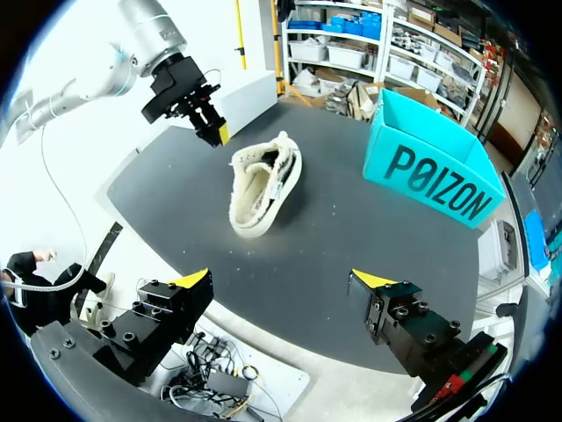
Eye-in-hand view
Question: Can you tell if point (327,80) is closer to the camera than the white box @ (250,88)?
(A) Yes
(B) No
Answer: B

Question: How far is point (248,300) from me, looking through this camera?
(A) 13.9cm
(B) 28.2cm
(C) 6.8cm
Answer: B

Question: How far back is point (127,257) relative to point (202,308), as seen by the camera?
(A) 99.8cm
(B) 286.0cm
(C) 201.4cm
(D) 141.8cm
Answer: A

Question: So which is further, point (268,354) or point (327,196)?
(A) point (268,354)
(B) point (327,196)
Answer: A

Question: Please compute the straight-line distance between point (268,354) and the white box @ (250,88).
(A) 38.6cm
(B) 67.1cm
(C) 116.6cm
Answer: C

